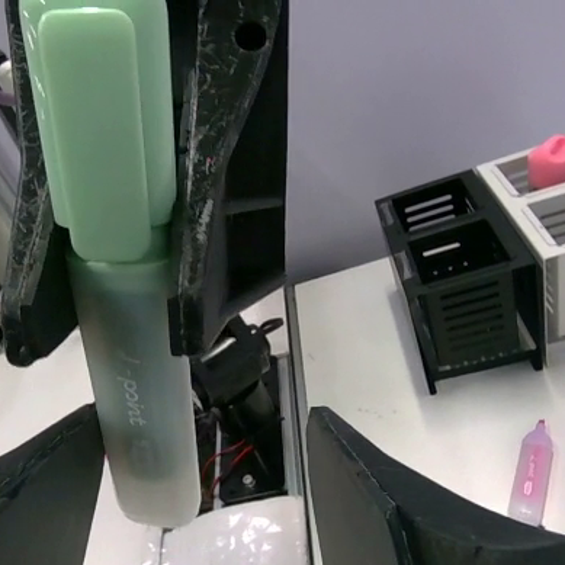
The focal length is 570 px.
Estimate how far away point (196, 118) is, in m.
0.119
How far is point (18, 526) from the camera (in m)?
0.090
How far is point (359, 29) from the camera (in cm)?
64.2
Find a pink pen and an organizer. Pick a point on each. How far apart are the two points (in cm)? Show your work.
Pink pen: at (530, 480), depth ~ 45.8 cm
Organizer: at (490, 272), depth ~ 48.1 cm
Gap in the image plane ~ 17.2 cm
Depth gap = 48.1 - 45.8 = 2.3 cm
Total distance = sqrt(gap in the image plane**2 + depth gap**2) = sqrt(17.2**2 + 2.3**2) = 17.4 cm
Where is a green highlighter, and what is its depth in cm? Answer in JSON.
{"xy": [99, 58], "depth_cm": 9.2}
